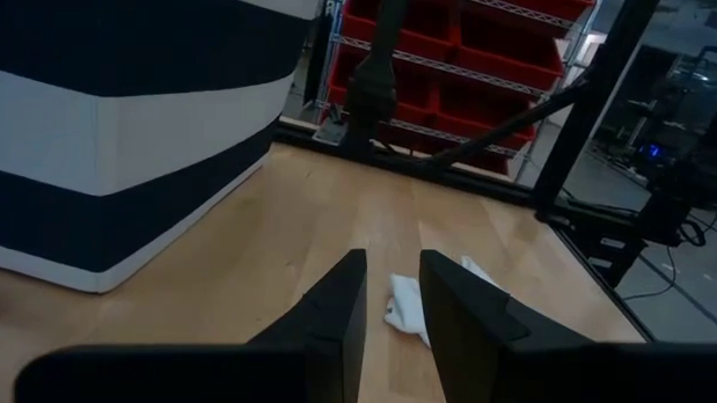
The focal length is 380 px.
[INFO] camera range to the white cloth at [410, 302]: 34.0 centimetres
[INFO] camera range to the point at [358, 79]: 62.1 centimetres
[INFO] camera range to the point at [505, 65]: 188.0 centimetres
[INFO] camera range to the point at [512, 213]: 63.2 centimetres
